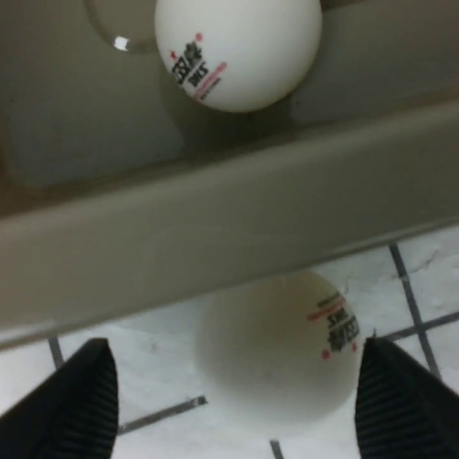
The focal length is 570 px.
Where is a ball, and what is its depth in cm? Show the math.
Position in the image: (238, 45)
Edges: (160, 56), (315, 56)
Apparent size = 315 − 160 = 155 px
Real size ≈ 3.6 cm
Distance = focal length × real size ÷ apparent size = 570 × 3.6 ÷ 155 = 13.2 cm
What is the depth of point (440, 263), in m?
0.157
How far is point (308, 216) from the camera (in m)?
0.063
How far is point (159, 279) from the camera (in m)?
0.063
